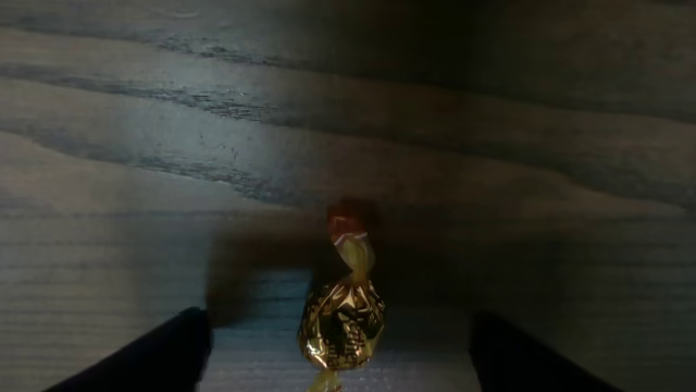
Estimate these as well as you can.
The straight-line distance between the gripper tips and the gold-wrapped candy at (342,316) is 1 centimeter.
